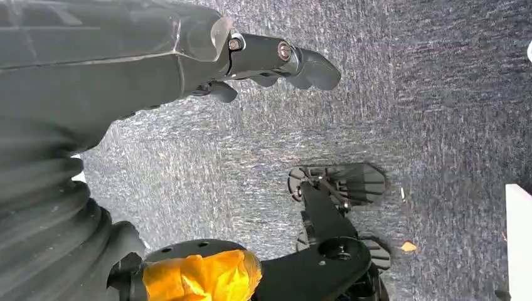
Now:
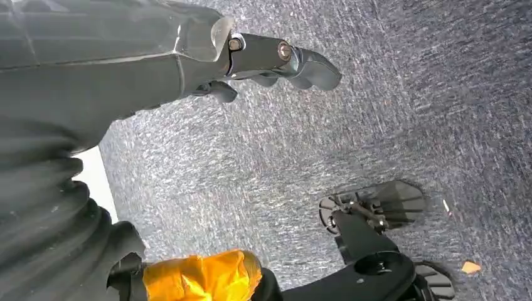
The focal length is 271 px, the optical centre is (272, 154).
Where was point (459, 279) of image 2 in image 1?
[397, 255]
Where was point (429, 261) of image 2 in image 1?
[376, 237]
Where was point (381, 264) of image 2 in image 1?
[341, 248]
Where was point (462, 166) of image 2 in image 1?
[425, 161]
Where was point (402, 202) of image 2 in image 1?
[365, 184]
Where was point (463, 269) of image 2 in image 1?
[402, 247]
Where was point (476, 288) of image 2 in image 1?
[408, 263]
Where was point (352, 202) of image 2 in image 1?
[320, 177]
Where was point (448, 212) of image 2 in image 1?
[402, 198]
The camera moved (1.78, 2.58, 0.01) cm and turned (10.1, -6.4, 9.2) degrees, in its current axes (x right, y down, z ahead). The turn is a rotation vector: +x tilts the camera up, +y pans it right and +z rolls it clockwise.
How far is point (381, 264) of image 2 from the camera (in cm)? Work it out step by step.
In image 1: (341, 248)
Lens distortion: small
Without the rotation = (341, 248) rotated by (-10.1, 6.4, -9.2) degrees = (402, 294)
Disparity in y = 294 - 264 = 30 px
Pixels from centre = 294 - 154 = 140 px
Depth = (focal length * move down - pixels from centre * move ahead) / disparity = (271 * 2.58 - 140 * 0.01) / 30 = (699.18 - 1.4) / 30 = 697.78 / 30 = 23.3 cm
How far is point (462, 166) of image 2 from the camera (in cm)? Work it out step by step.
In image 1: (425, 161)
Lens distortion: small
Without the rotation = (425, 161) rotated by (-10.1, 6.4, -9.2) degrees = (473, 182)
Disparity in y = 182 - 166 = 16 px
Pixels from centre = 182 - 154 = 28 px
Depth = (focal length * move down - pixels from centre * move ahead) / disparity = (271 * 2.58 - 28 * 0.01) / 16 = (699.18 - 0.28) / 16 = 698.9 / 16 = 43.7 cm
